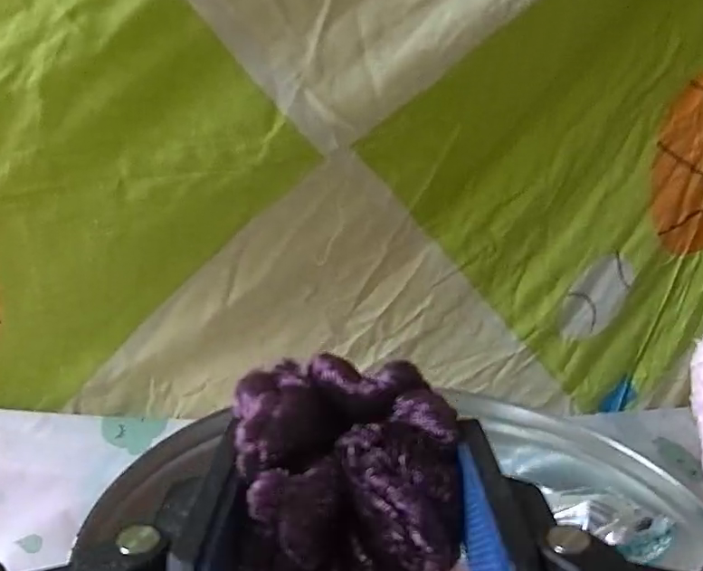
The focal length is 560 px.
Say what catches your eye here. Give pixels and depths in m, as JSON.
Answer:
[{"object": "purple scrunchie", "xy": [346, 487], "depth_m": 0.099}]

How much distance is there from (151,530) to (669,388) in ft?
1.594

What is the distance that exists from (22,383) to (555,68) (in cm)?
38.2

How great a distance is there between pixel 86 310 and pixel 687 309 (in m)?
0.451

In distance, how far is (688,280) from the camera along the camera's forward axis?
39.8 centimetres

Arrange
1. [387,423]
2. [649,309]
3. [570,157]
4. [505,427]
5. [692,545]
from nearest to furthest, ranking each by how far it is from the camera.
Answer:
[387,423]
[692,545]
[505,427]
[570,157]
[649,309]

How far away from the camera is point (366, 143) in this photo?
0.946ft

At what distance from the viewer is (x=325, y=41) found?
25.2 centimetres

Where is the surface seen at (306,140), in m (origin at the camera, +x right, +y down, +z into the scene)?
(-0.023, -0.074, 0.275)

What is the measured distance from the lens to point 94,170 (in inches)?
9.61

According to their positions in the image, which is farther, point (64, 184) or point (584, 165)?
point (584, 165)

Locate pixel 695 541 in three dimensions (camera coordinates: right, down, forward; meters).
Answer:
(0.167, 0.123, 0.209)

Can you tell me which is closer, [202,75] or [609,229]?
[202,75]

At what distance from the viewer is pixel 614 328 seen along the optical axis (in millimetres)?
397

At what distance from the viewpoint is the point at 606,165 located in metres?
0.346

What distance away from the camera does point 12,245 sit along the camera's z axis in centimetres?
24.7

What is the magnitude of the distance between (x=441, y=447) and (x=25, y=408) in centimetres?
30.7

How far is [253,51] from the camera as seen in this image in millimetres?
244
